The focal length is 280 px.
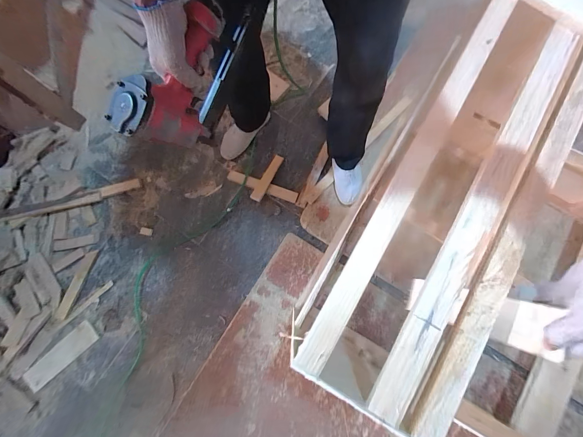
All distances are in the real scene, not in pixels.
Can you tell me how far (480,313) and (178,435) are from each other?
0.976m

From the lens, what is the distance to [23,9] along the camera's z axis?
3.074 ft

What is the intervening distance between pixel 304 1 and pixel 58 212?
1247 mm

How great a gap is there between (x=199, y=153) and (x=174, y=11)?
0.652 metres

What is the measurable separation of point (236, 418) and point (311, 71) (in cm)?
128.2

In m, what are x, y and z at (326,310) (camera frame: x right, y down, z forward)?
(0.049, 0.127, 0.384)

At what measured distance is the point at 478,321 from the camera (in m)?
0.370

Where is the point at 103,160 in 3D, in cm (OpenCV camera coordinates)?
(-67.6, -20.7, 99.3)

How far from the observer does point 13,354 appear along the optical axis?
2.928 feet

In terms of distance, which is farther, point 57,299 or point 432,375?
point 57,299

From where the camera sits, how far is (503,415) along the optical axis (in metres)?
0.850

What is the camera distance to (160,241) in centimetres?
98.8

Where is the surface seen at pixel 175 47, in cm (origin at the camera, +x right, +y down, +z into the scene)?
(-18.1, -26.8, 43.2)

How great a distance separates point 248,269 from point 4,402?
891mm

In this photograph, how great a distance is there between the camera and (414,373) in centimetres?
35.7

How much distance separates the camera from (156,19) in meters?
0.406

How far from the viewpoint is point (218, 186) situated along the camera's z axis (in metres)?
1.032

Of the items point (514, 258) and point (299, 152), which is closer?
point (514, 258)

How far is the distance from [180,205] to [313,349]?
804 millimetres

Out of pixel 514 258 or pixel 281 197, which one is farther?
pixel 281 197

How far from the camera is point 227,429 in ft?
2.891
